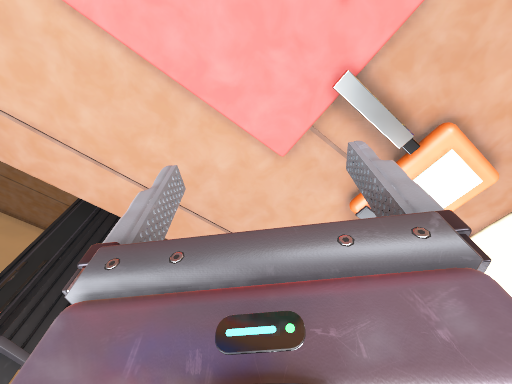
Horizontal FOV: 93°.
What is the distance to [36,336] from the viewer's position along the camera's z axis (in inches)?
20.75

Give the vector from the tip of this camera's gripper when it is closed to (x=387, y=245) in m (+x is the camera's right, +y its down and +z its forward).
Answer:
(0.032, 0.032, -0.097)

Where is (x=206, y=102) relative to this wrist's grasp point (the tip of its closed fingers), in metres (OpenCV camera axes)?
(-0.071, -0.104, 0.165)

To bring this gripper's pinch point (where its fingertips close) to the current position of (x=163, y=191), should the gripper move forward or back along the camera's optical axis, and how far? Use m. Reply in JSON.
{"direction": "back", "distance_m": 0.026}

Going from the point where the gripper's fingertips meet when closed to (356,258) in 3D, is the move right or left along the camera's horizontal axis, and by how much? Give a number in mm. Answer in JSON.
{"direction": "right", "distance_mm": 23}

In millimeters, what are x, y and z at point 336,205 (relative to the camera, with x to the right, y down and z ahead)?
(146, 25, 441)

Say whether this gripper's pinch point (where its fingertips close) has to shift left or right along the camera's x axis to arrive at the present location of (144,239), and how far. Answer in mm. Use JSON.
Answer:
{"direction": "left", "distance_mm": 55}

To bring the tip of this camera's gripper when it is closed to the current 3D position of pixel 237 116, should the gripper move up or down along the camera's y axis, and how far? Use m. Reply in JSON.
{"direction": "up", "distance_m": 0.088}

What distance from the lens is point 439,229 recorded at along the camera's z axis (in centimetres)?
6.8

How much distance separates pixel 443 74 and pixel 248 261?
1.290 ft

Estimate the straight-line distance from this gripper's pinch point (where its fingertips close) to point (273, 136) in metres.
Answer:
0.202

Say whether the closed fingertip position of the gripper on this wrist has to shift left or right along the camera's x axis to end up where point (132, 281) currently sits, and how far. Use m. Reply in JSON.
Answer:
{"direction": "left", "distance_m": 0.039}

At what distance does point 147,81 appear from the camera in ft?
1.067

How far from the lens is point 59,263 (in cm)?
60.8

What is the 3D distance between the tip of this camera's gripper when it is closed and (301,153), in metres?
0.235

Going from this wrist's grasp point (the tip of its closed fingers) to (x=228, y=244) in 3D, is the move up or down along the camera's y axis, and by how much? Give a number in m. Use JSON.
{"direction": "down", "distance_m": 0.033}

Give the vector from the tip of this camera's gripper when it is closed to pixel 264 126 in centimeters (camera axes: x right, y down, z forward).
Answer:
(0.8, -7.6, 18.2)

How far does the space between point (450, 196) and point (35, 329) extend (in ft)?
2.819

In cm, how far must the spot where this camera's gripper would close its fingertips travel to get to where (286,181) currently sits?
25.5

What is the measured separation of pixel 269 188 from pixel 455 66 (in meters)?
0.301
